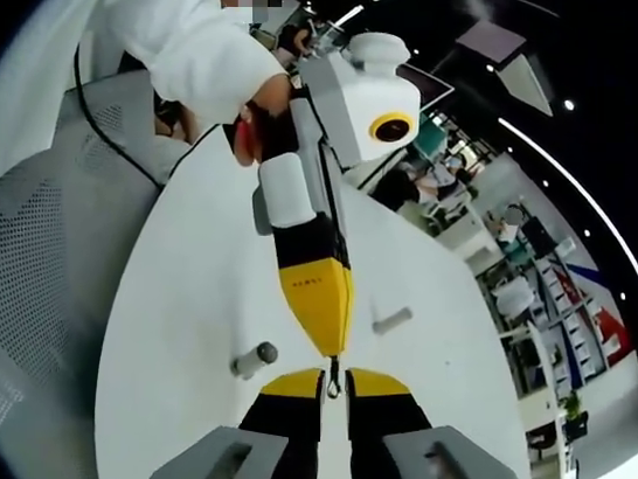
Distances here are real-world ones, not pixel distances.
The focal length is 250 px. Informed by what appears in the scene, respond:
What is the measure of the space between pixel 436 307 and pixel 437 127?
1639mm

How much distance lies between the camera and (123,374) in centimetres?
14.0

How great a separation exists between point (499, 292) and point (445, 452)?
440.1 cm

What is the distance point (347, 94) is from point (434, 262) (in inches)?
28.31

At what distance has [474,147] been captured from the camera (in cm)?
485.9

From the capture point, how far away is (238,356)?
22.3 cm

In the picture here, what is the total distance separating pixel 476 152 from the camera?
4.870 metres

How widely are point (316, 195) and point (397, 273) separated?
464 millimetres

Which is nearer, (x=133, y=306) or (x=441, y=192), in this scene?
(x=133, y=306)

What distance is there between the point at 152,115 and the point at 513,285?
4.538 m

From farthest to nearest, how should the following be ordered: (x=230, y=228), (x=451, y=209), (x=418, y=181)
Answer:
(x=451, y=209) > (x=418, y=181) > (x=230, y=228)

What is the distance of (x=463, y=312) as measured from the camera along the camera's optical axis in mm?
656

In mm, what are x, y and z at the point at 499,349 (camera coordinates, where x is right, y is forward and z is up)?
(716, 713, -419)

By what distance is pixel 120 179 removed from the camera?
0.683 feet

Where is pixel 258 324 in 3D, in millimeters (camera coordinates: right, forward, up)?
(-68, 263, -95)

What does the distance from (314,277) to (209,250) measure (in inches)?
8.75

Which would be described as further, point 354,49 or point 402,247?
point 402,247

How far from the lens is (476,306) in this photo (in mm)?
779

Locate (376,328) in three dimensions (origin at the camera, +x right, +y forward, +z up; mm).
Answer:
(93, 370, -142)

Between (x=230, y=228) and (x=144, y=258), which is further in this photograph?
(x=230, y=228)

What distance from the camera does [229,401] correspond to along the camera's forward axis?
0.186 m

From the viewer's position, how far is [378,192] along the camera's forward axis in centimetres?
247.5

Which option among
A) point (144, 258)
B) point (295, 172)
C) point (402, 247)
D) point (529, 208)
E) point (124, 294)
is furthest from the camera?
point (529, 208)
